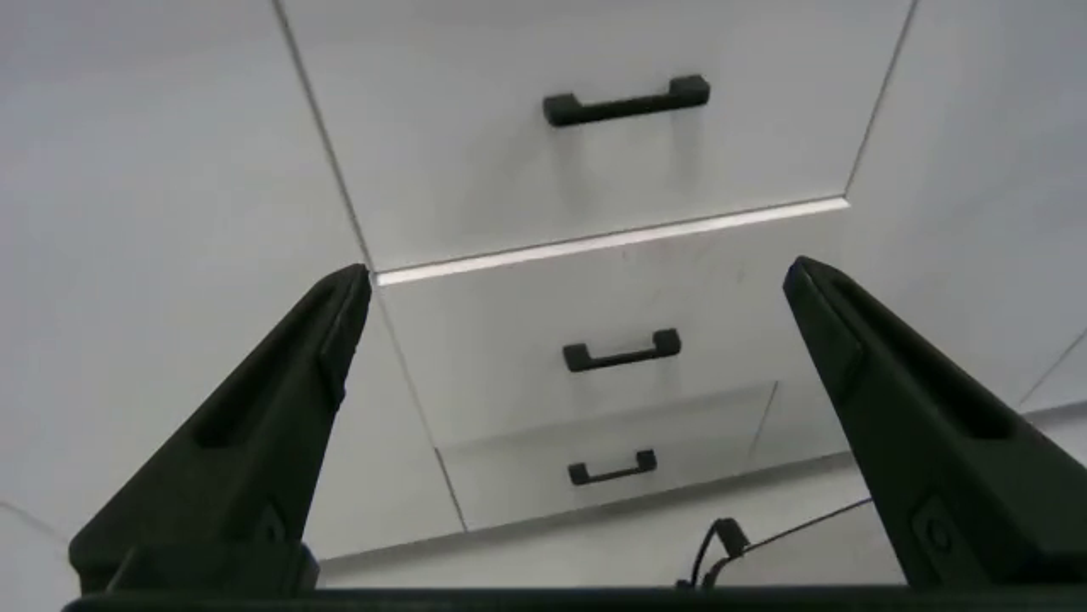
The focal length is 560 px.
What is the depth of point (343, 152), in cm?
33.7
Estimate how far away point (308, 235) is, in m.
0.368
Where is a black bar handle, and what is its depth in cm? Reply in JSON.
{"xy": [647, 458], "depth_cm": 63.4}
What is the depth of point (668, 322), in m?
0.486
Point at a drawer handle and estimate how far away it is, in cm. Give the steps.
Location: (688, 87)
Endpoints: (544, 113), (708, 89)
Apparent size = sqrt((708 - 544)**2 + (113 - 89)**2) = 166 px
True size ~ 10.3 cm
Distance from the camera = focal length * true size / apparent size = 560 * 10.3 / 166 = 34.7 cm
